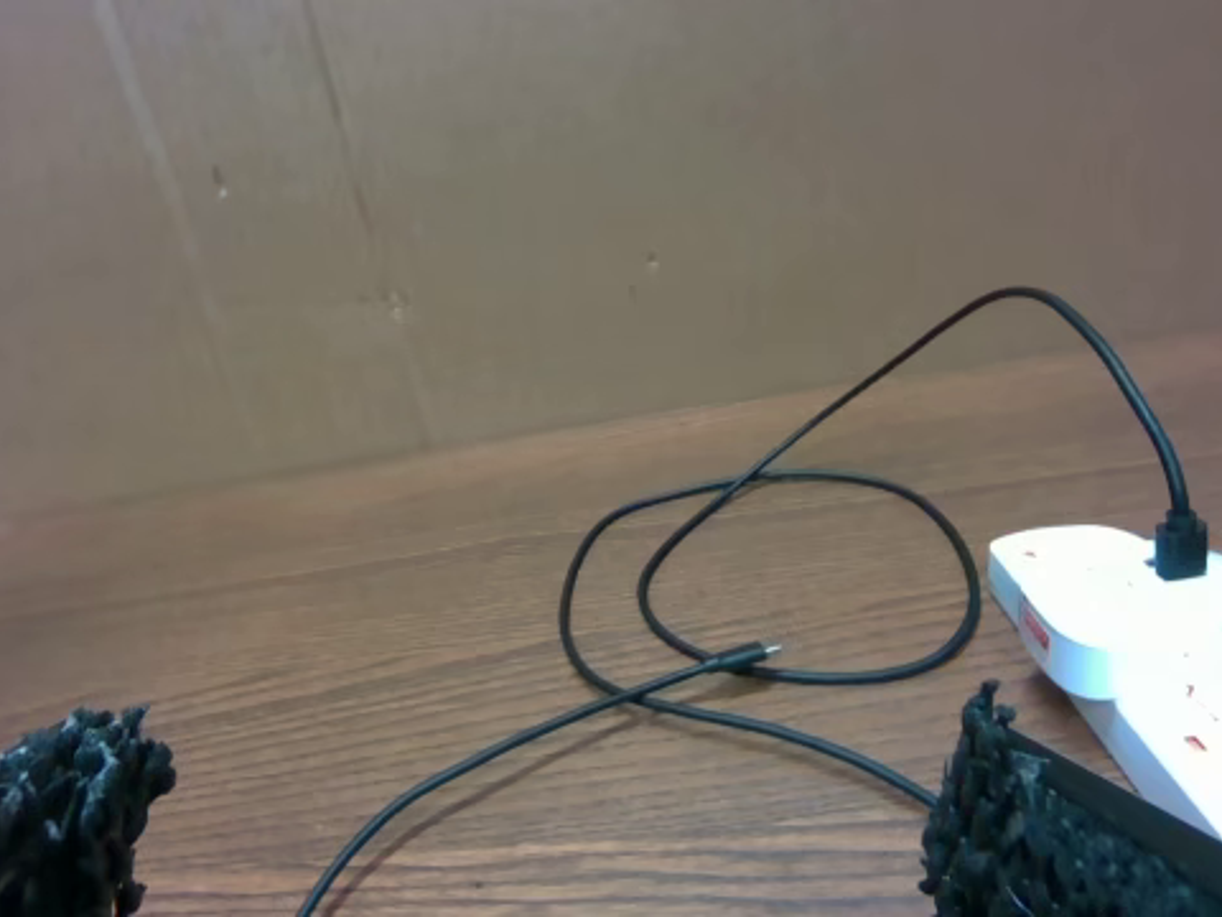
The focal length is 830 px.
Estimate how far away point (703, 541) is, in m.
0.461
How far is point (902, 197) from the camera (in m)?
0.556
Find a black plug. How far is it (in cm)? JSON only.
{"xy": [1182, 531], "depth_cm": 27.2}
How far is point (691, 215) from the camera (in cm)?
57.1
